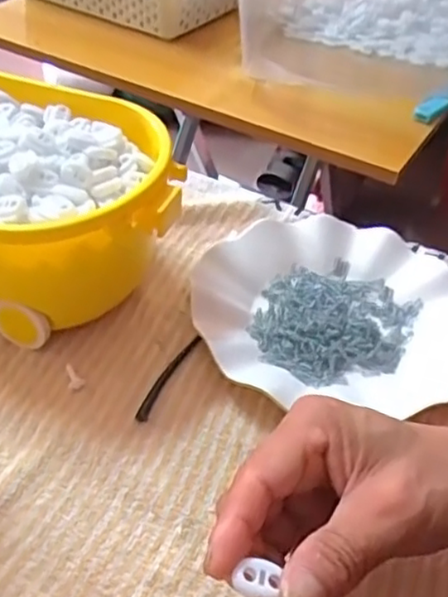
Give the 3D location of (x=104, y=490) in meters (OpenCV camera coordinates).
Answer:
(-0.065, 0.104, 0.348)

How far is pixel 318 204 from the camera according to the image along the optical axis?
1340mm

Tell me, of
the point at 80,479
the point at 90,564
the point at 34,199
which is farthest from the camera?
the point at 34,199

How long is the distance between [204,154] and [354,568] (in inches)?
43.15

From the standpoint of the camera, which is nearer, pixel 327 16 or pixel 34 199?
pixel 34 199

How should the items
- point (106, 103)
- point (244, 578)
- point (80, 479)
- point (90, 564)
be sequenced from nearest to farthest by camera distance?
point (244, 578)
point (90, 564)
point (80, 479)
point (106, 103)

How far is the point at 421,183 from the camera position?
1495mm

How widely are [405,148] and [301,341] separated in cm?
30.9

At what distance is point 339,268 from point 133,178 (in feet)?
0.57

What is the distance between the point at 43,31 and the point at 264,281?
0.54 metres

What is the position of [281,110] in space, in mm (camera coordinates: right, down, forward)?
(60, -196, 677)

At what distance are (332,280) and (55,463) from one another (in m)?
0.24

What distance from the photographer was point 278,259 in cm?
48.2

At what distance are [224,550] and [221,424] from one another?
0.427 ft

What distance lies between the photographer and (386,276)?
0.48 meters

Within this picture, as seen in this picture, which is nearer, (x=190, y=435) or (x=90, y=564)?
(x=90, y=564)

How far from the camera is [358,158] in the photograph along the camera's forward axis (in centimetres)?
63.5

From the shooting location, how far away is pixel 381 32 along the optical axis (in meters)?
0.82

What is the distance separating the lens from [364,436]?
0.28m

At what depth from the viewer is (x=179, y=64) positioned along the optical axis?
0.75 meters

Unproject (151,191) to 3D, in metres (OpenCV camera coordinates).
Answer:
(-0.043, -0.063, 0.381)

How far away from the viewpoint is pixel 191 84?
0.72 metres

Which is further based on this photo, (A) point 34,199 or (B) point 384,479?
(A) point 34,199
